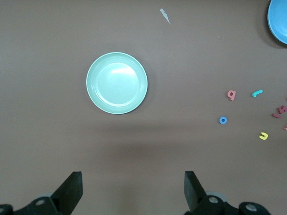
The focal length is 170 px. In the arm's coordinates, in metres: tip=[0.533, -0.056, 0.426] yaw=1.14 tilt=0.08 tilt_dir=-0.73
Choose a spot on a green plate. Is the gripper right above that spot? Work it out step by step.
Green plate: at (116, 82)
Going straight down, the gripper lands at: (145, 106)
Gap right in the image: about -0.093 m
Gap up in the image: about 0.080 m
Image right, in the arm's axes = (cos(yaw), sin(yaw)) = (cos(1.14), sin(1.14)) = (0.418, 0.909)
Image up, in the arm's axes = (-sin(yaw), cos(yaw)) = (-0.909, 0.418)
Move = gap right * image right + gap up * image up = -0.093 * (0.418, 0.909) + 0.080 * (-0.909, 0.418) = (-0.112, -0.051) m
New position = tip + move = (0.533, -0.056) + (-0.112, -0.051) = (0.421, -0.107) m
Distance to move = sqrt((-0.112)^2 + (-0.051)^2) = 0.123 m
Lined up (within 0.02 m)? 0.123 >= 0.02, so no
